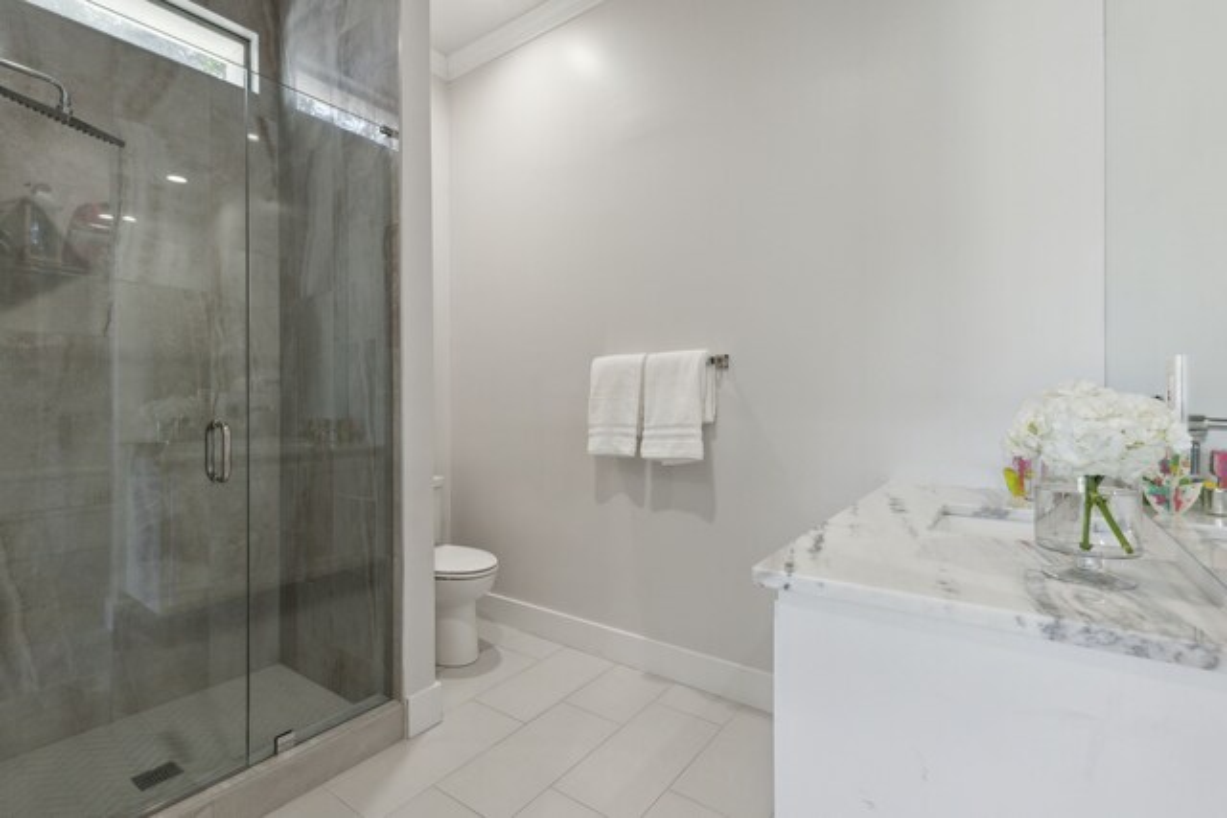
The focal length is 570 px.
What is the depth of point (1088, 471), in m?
0.816
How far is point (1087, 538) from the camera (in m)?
0.831
